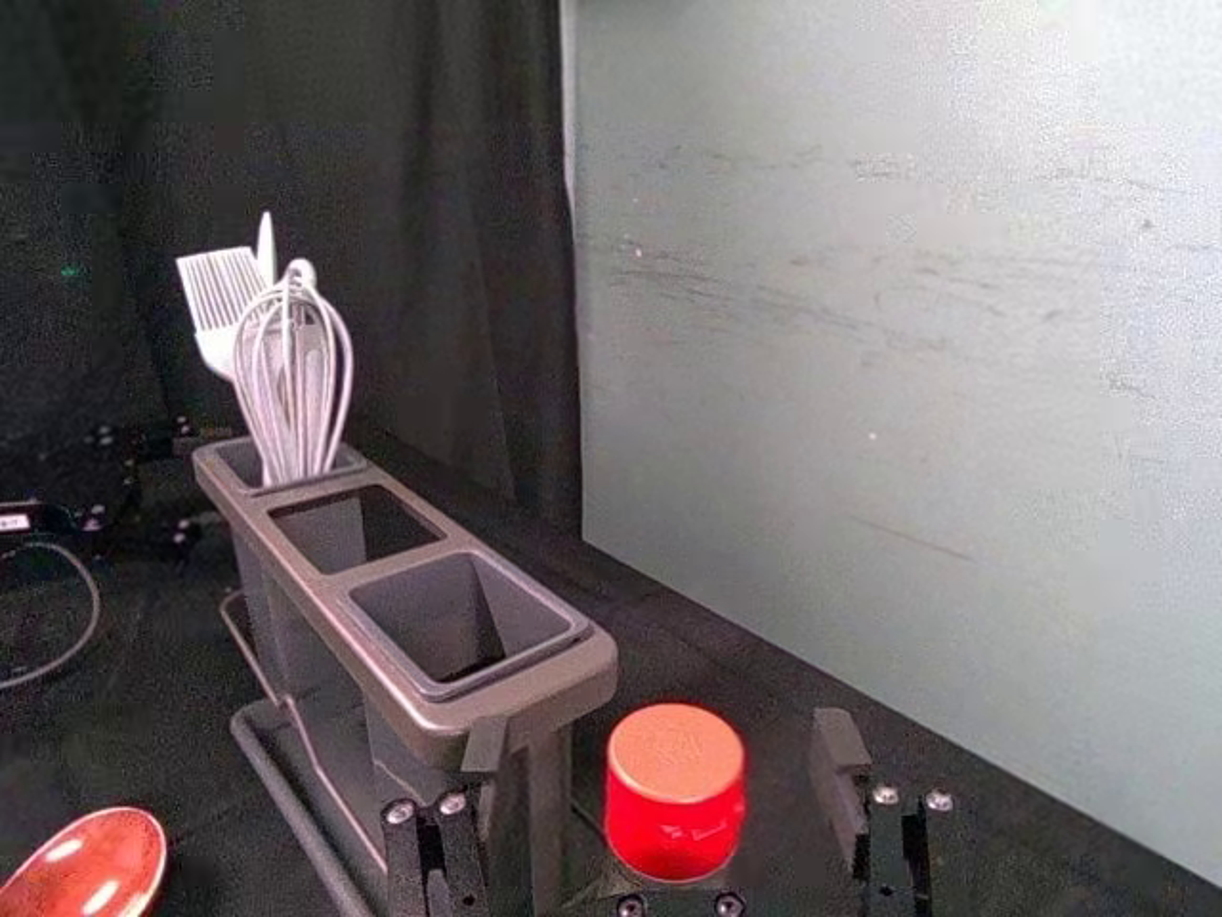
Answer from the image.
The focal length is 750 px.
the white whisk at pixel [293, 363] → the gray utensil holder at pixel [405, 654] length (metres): 0.121
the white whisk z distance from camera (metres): 0.286
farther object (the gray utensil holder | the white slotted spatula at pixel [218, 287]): white slotted spatula
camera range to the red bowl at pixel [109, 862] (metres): 0.297
